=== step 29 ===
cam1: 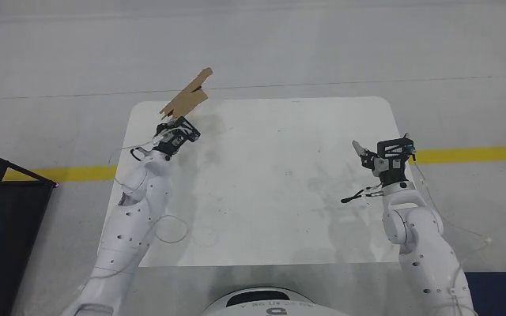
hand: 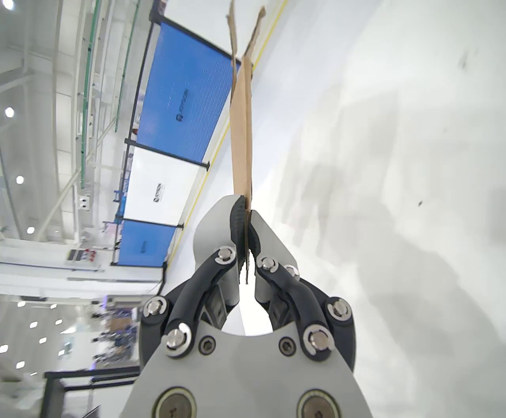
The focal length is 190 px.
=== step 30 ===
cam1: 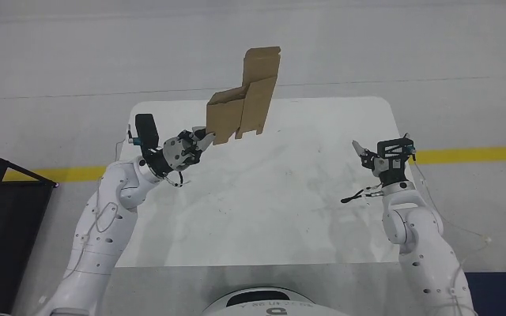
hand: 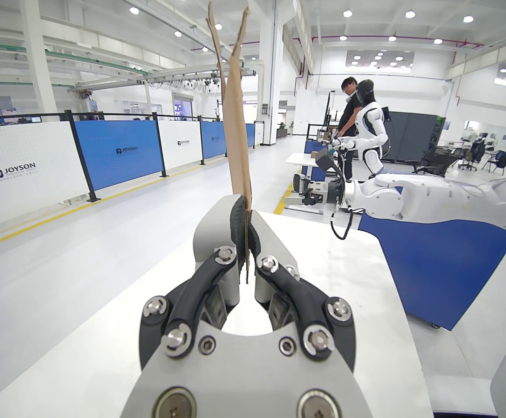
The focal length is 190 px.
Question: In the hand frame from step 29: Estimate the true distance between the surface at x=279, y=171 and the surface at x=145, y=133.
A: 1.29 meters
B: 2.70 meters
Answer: B

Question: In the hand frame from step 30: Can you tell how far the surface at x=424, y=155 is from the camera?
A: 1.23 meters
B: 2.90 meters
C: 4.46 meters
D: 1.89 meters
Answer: C

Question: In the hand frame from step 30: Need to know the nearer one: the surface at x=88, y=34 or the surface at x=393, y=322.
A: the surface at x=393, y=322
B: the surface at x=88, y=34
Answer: A

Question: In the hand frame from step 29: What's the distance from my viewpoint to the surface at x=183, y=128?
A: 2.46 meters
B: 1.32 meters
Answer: A

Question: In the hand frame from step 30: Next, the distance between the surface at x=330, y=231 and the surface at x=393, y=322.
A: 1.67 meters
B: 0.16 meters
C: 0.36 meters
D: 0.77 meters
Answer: C

